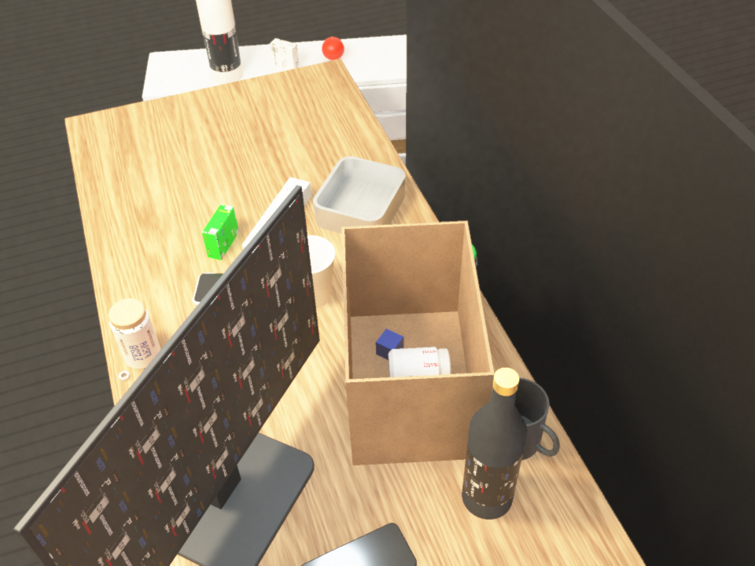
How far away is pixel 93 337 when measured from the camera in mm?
2322

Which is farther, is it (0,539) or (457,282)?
(0,539)

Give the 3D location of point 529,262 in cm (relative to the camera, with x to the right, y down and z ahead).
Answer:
(31.5, -4.2, 170.0)

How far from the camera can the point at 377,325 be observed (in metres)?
1.445

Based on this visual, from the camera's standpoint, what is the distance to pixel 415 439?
1216 millimetres

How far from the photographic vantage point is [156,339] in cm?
138.2

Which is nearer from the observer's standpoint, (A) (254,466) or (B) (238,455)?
(B) (238,455)

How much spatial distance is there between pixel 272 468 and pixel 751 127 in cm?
236.7

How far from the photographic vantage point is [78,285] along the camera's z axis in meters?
2.458

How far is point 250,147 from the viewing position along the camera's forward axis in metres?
1.792

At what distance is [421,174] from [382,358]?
3.135 ft

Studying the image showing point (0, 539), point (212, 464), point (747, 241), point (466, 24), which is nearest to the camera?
point (747, 241)

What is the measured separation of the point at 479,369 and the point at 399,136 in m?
1.312

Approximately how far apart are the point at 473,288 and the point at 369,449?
0.287 m

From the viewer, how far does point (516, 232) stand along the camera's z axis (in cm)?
172.3

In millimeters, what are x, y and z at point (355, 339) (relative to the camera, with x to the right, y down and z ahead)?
(-38, 98, 1425)

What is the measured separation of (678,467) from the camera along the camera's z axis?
4.412 ft
